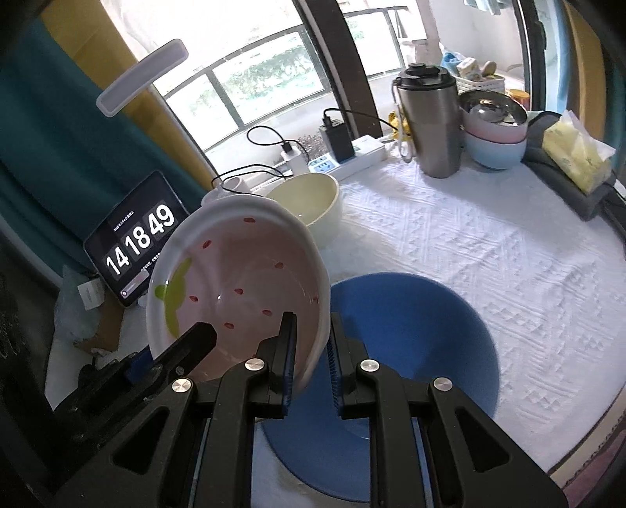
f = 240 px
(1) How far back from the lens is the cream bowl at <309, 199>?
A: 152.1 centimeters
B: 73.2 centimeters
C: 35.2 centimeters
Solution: C
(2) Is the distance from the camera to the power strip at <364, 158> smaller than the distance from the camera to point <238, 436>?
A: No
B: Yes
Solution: A
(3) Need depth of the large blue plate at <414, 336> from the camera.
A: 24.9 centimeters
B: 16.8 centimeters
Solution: B
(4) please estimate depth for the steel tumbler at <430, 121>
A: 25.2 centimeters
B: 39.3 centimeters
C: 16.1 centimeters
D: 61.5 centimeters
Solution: A
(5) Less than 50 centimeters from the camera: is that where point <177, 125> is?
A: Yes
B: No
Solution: A
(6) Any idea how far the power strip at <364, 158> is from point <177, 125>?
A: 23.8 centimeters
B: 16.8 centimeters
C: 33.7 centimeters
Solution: C
